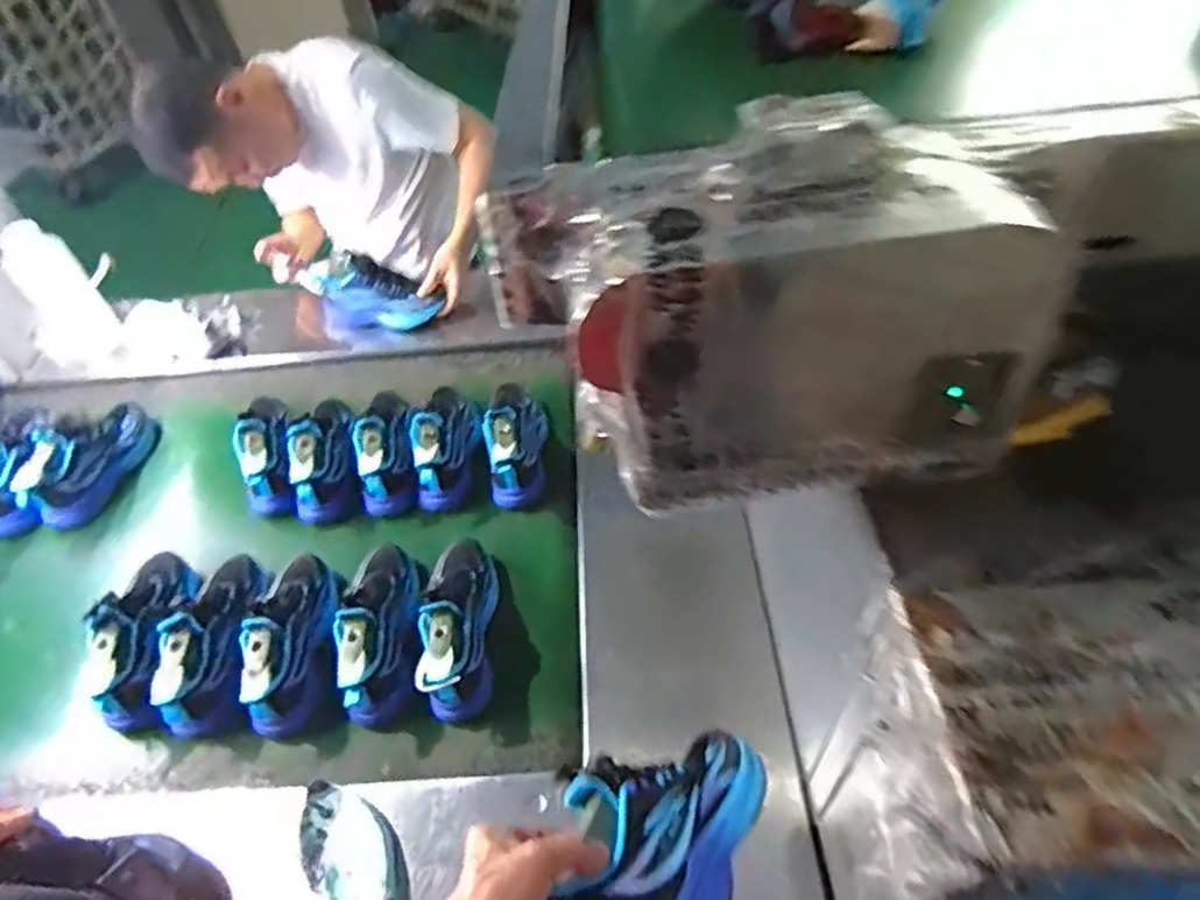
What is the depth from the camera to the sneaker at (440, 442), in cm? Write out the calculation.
Edges: (441, 387), (452, 511)
Actual span parallel to the image plane ≈ 20.2 cm
Span in the image = √((452 − 441)² + (511 − 387)²) = 124 px
Focal length ≈ 710 px
Distance from the camera = focal length × actual span ÷ span in the image = 710 × 20.2 ÷ 124 = 115.7 cm
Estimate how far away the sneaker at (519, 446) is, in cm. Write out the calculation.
Edges: (515, 384), (515, 510)
Actual span parallel to the image plane ≈ 19.9 cm
Span in the image = 510 − 384 = 126 px
Distance from the camera = focal length × actual span ÷ span in the image = 710 × 19.9 ÷ 126 = 112.1 cm
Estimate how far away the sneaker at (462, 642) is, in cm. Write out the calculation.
Edges: (464, 538), (449, 723)
Actual span parallel to the image plane ≈ 24.0 cm
Span in the image = √((464 − 449)² + (723 − 538)²) = 186 px
Distance from the camera = focal length × actual span ÷ span in the image = 710 × 24.0 ÷ 186 = 91.6 cm
